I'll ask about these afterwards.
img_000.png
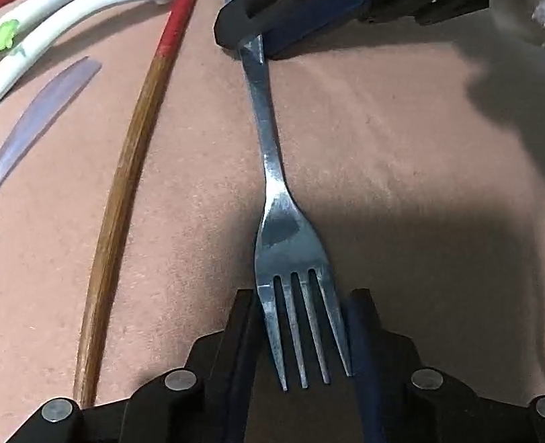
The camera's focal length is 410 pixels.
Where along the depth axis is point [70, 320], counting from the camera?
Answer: 118 mm.
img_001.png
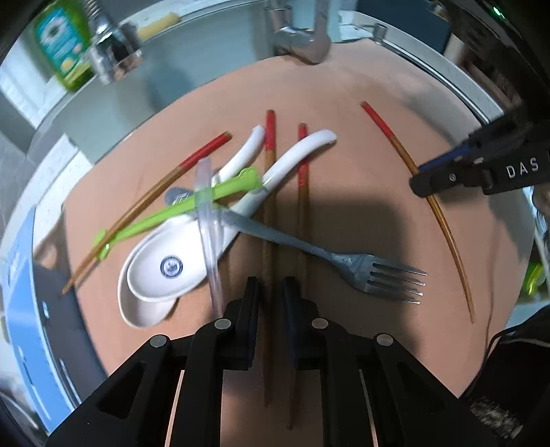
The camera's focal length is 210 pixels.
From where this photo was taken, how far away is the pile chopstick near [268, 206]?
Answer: Its depth is about 133 mm.
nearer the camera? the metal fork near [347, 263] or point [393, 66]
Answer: The metal fork near [347, 263] is closer to the camera.
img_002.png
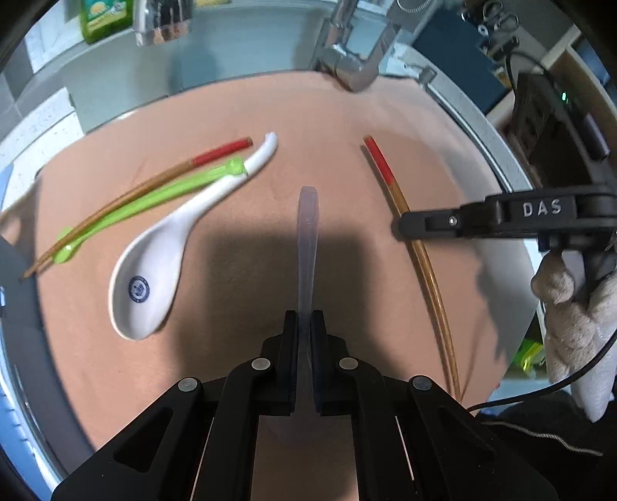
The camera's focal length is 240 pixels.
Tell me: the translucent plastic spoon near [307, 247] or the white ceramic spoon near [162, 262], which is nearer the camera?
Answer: The white ceramic spoon sits closer.
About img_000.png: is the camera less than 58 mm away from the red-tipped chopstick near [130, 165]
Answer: Nope
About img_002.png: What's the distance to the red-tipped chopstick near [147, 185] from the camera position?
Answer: Looks like 128 mm.
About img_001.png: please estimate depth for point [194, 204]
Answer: 121 mm.
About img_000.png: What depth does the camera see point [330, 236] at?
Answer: Estimated at 136 mm.
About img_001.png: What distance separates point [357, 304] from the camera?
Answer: The depth is 114 mm.
